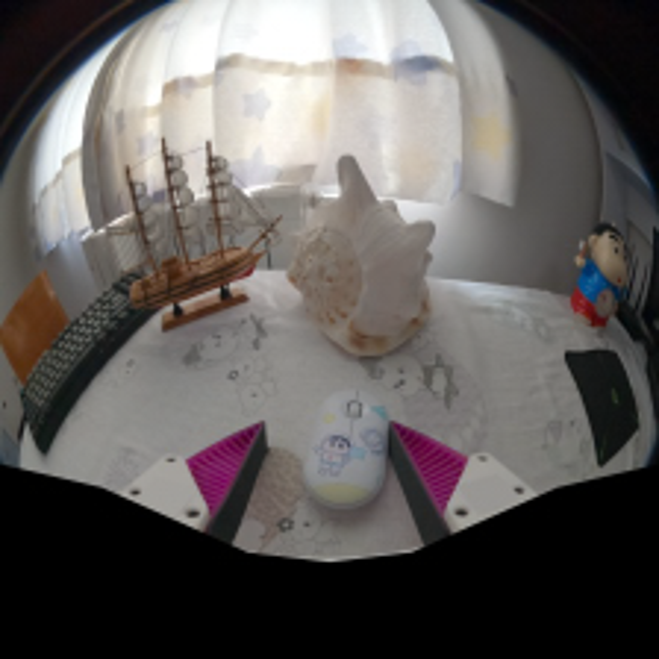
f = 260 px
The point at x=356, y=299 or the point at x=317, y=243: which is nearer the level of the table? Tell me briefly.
It's the point at x=356, y=299.

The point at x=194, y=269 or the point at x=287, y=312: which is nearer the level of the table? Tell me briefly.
It's the point at x=287, y=312.

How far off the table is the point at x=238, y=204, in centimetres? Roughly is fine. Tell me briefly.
It's 13 cm up.

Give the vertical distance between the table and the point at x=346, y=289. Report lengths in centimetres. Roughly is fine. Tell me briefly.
It's 6 cm up.

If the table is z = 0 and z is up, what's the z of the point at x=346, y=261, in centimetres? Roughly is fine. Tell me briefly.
It's 9 cm up.

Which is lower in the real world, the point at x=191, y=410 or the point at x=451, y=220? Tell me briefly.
The point at x=191, y=410 is lower.

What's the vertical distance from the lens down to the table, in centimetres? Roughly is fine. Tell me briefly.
It's 20 cm up.

